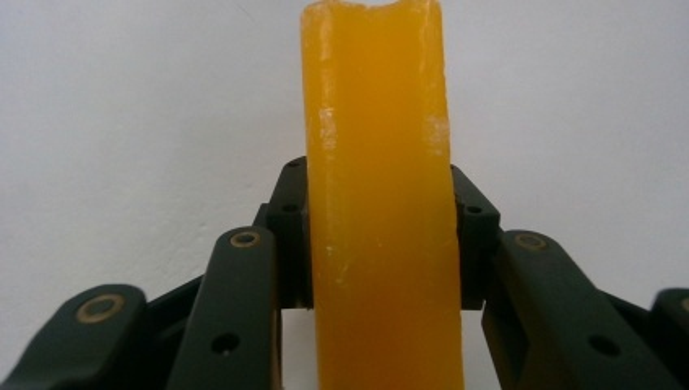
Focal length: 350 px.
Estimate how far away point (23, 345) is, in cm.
13.8
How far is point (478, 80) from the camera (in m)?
0.146
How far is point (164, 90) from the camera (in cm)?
14.7
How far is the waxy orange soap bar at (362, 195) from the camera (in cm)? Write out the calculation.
Actual size ≈ 3.3 cm
Endpoints: (307, 199), (452, 191)
Size in the image = √((452 − 307)² + (199 − 191)²) = 145 px
Distance = focal length × actual size / size in the image = 350 × 3.3 / 145 = 8.0 cm
